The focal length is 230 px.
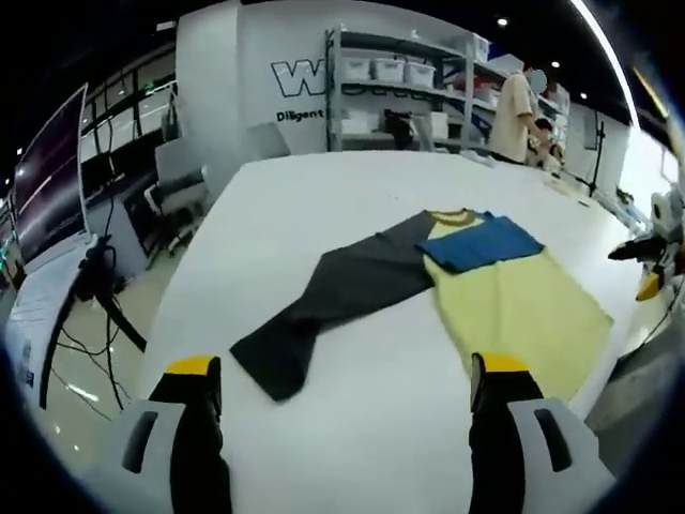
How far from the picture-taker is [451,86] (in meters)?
1.852

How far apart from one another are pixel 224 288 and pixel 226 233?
0.164m

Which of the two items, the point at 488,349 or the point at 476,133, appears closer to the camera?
the point at 488,349

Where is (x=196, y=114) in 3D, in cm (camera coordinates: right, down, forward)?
(-150.6, -142.6, 154.8)

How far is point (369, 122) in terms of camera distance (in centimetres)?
213.4

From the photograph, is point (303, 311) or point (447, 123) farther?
point (447, 123)

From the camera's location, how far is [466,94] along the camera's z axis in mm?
1775

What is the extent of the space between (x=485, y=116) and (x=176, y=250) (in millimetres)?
4248

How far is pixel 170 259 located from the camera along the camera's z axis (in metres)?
1.532

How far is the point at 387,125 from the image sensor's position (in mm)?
2108

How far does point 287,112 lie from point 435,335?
2.664 metres

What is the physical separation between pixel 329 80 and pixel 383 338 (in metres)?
2.730

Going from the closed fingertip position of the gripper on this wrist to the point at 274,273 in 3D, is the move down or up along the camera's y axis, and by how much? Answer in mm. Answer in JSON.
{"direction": "up", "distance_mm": 27}

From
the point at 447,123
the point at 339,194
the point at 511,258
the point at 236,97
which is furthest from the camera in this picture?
the point at 447,123

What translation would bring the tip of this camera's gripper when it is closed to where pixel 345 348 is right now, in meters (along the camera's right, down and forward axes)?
(0.000, 0.044, 0.097)

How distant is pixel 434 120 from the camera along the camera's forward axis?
2050 mm

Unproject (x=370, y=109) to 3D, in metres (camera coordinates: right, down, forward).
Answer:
(0.285, -1.775, 2.314)

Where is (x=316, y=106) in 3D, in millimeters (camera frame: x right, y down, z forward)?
(-354, -1716, 2165)

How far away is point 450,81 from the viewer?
2.127m

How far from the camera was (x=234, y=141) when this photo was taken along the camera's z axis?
1873mm

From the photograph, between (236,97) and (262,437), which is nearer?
(262,437)

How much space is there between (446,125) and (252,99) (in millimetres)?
2194

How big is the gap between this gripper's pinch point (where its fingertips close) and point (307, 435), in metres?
0.108

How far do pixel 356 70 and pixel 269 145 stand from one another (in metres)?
1.091

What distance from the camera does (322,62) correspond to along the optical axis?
1.858 meters

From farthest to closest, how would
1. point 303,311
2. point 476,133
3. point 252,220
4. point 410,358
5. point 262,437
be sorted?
1. point 476,133
2. point 252,220
3. point 303,311
4. point 410,358
5. point 262,437

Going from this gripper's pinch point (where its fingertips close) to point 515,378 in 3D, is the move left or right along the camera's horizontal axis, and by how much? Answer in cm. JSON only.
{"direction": "right", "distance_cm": 7.3}
